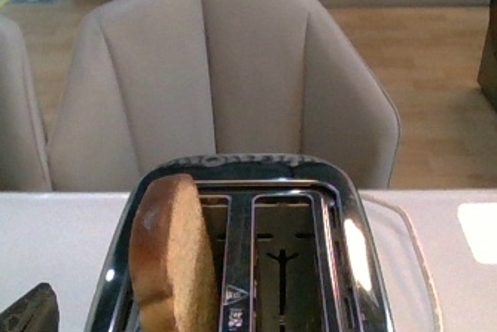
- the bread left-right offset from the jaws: 5 centimeters to the left
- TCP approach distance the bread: 16 centimeters
